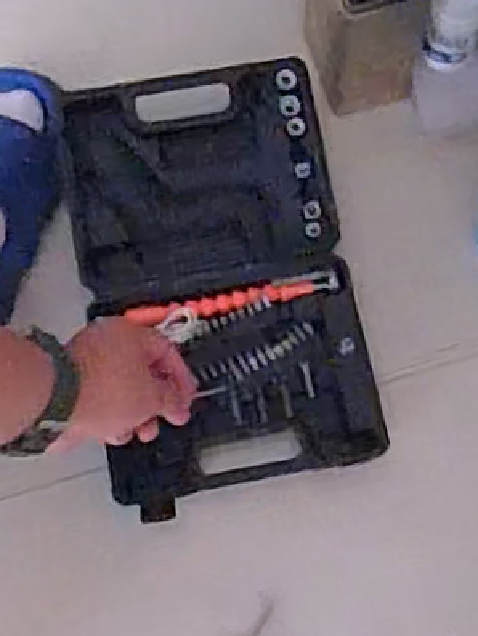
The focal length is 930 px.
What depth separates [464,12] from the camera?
2.330ft

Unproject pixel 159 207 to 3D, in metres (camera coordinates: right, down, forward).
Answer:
(-0.063, -0.088, 0.752)

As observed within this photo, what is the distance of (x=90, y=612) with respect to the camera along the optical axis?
0.717 meters

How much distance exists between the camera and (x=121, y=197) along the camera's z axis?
29.58 inches

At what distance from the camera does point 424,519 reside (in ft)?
2.364

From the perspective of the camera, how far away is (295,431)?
70.3 centimetres

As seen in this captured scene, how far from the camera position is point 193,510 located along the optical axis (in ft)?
2.390

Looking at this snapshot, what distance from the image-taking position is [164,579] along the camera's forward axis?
722mm

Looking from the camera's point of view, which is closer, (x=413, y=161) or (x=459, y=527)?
(x=459, y=527)

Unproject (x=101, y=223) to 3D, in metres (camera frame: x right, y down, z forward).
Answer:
(-0.108, -0.075, 0.747)

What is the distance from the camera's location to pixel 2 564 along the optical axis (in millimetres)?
719

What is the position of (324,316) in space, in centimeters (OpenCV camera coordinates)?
(6.7, -0.1, 73.1)

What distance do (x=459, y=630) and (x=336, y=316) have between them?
261 millimetres

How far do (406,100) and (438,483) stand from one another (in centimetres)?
31.7

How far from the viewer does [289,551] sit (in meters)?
0.728

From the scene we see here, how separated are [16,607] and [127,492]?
133 mm

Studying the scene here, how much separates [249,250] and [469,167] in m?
0.203

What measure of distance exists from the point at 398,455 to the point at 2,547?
31.6 centimetres

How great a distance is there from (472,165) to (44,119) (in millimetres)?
354
